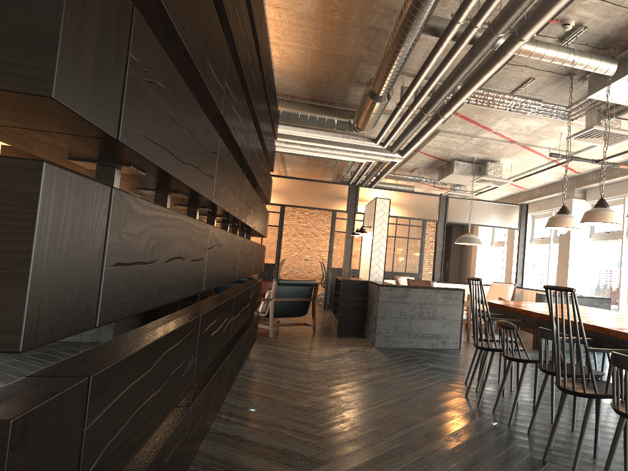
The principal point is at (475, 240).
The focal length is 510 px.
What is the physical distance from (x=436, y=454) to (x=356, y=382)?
1848mm

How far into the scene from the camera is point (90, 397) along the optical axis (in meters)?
1.03

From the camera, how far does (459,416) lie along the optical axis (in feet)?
12.4

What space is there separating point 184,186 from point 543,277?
1078cm

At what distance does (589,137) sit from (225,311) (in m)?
4.34

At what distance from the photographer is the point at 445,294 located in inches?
275

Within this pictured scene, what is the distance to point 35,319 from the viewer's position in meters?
0.79

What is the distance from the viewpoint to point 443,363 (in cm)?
588

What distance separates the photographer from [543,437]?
11.2ft

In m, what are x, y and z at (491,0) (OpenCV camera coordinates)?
(0.09, -1.46, 3.11)

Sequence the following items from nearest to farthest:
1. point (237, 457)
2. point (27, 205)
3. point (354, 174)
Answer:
point (27, 205)
point (237, 457)
point (354, 174)

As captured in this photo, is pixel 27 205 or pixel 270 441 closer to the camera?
pixel 27 205

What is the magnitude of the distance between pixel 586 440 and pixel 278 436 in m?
1.98

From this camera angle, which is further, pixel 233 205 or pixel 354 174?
pixel 354 174

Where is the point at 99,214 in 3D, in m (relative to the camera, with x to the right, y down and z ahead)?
(-0.74, -0.05, 1.00)

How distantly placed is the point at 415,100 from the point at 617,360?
3564 millimetres

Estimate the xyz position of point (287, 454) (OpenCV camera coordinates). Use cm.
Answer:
(-103, 118, 281)

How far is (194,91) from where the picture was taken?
193 centimetres

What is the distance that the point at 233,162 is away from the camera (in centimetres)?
271

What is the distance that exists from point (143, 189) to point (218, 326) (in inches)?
42.0

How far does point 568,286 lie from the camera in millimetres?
10069

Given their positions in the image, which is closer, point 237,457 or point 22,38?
point 22,38

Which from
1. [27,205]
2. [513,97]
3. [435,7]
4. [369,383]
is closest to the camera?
[27,205]
